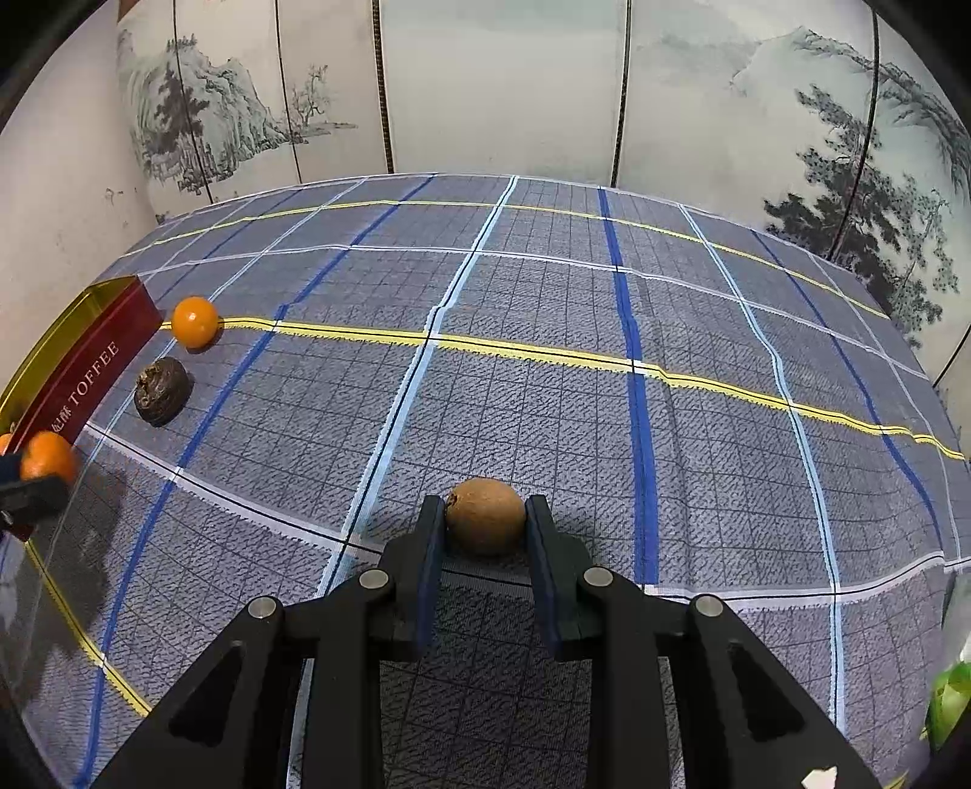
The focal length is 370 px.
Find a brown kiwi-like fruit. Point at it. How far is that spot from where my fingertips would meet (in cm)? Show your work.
Where the fingertips would meet: at (485, 515), depth ~ 12.9 cm
Brown kiwi-like fruit: at (483, 510), depth ~ 10.7 cm
Ahead = object depth - fingertip depth = 10.7 - 12.9 = -2.2 cm
Right of the fingertips ~ -0.1 cm
Down from the fingertips ~ -0.8 cm
Total distance = sqrt(ahead**2 + right**2 + down**2) = sqrt((-2.2)**2 + (-0.1)**2 + (-0.8)**2) = 2.3 cm
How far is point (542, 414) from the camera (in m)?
0.157
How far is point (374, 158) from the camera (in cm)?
71.2
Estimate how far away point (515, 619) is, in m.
0.105
